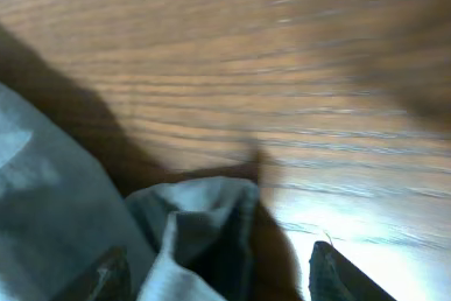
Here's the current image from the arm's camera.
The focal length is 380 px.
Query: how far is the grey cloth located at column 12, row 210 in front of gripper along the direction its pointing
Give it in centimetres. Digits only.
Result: 8.1
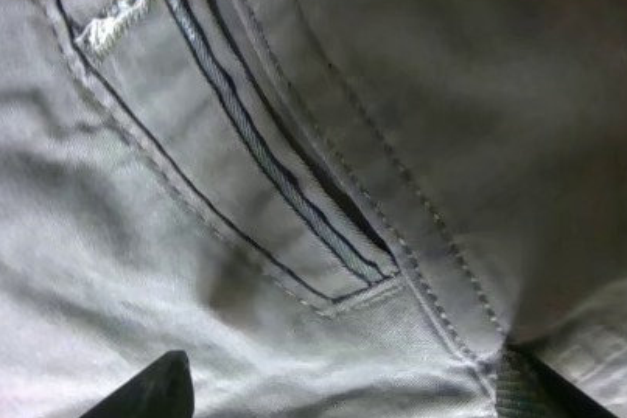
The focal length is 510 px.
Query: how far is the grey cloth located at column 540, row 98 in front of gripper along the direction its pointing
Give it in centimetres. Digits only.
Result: 1.6
